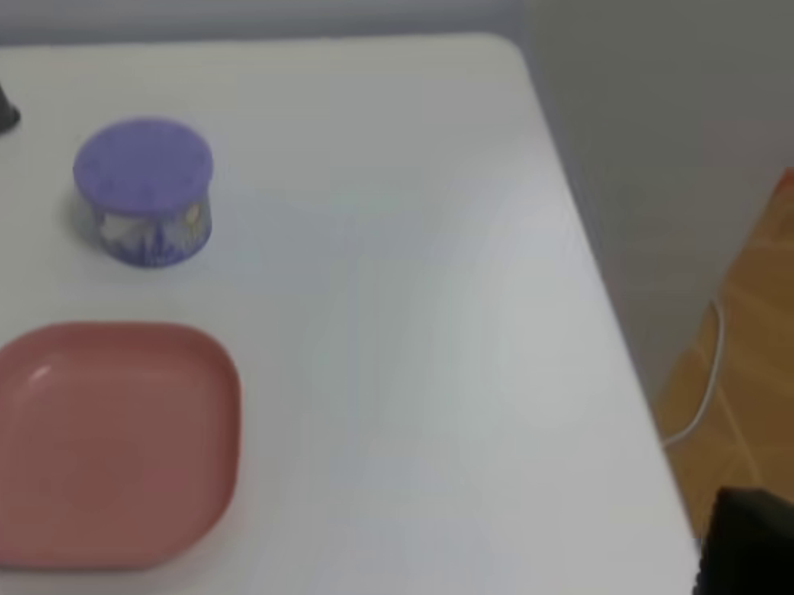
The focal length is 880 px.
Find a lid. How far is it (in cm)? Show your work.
Pixel: (141, 169)
Endpoints: (74, 167), (211, 167)
Size in pixels = 211 - 74 = 137 px
Physical size: about 7.5 cm
Distance = focal length * physical size / size in pixels = 880 * 7.5 / 137 = 48.2 cm
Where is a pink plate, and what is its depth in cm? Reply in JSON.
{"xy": [95, 456], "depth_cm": 43.9}
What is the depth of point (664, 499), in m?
0.435
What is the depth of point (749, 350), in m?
1.449
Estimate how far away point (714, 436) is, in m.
1.338
